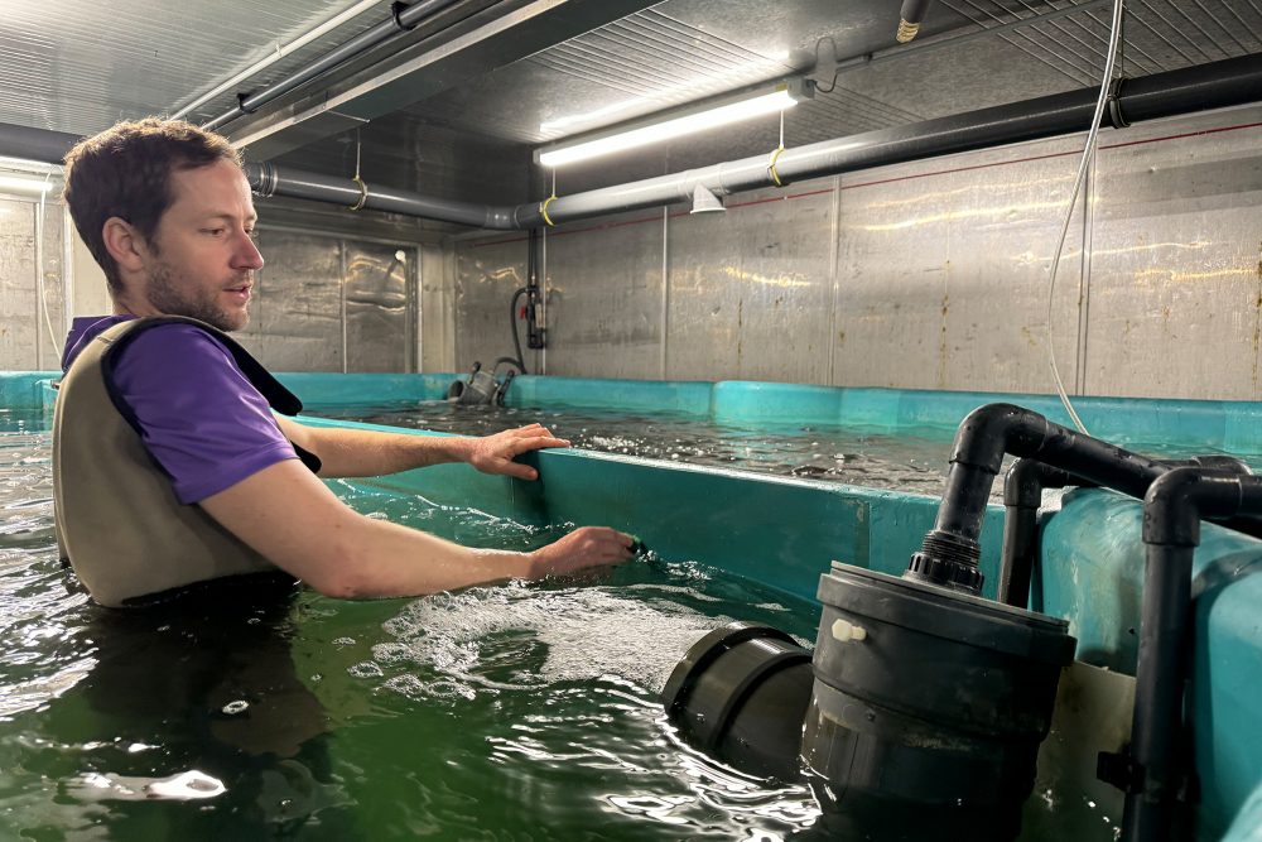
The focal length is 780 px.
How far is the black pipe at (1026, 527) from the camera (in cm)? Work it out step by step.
Edge pixels: (1064, 471), (1000, 601)
Physical size ≈ 23.6 cm
Size in pixels = √((1064 − 1000)² + (601 − 471)²) = 145 px
Distance from the camera = focal length × physical size / size in pixels = 780 × 23.6 / 145 = 127.0 cm
